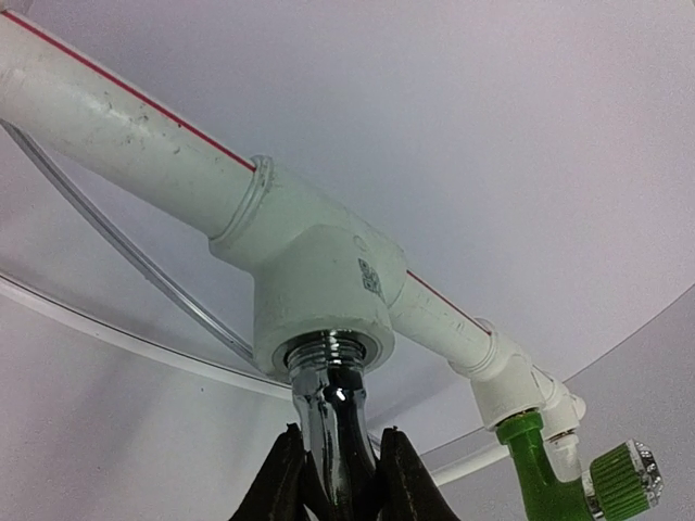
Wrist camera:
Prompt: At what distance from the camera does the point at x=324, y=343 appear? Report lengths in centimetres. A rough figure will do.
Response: 9 cm.

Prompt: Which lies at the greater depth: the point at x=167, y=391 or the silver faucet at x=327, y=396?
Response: The point at x=167, y=391.

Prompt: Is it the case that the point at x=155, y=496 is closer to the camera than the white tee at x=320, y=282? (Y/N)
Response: N.

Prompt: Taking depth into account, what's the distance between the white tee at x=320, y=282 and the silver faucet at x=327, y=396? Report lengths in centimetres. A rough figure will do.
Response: 3 cm.

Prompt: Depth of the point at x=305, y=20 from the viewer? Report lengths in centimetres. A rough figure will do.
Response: 38 cm.

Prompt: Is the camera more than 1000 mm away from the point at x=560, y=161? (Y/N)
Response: N.

